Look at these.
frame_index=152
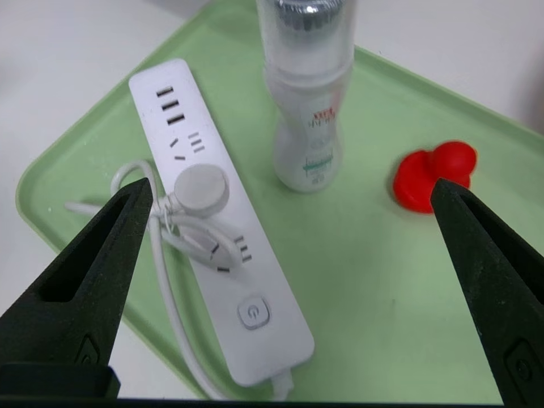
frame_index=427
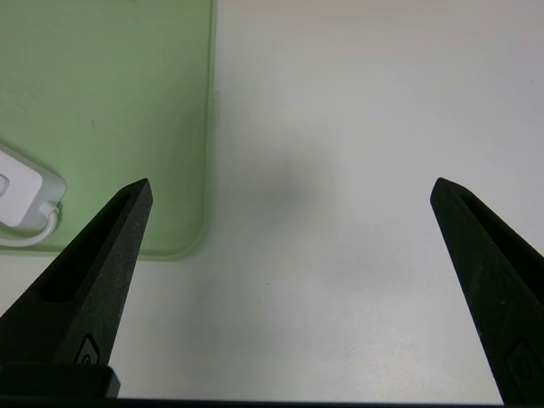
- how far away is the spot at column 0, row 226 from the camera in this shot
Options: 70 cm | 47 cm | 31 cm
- 31 cm
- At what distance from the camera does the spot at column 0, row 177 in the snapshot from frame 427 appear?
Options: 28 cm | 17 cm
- 28 cm
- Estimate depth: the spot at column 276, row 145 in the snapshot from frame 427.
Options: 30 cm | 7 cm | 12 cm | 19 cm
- 30 cm
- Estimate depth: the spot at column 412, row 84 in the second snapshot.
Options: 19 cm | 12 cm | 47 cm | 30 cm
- 30 cm
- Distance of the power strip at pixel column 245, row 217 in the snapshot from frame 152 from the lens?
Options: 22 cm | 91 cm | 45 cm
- 22 cm
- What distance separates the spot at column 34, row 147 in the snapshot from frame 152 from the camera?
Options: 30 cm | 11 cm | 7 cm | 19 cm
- 30 cm
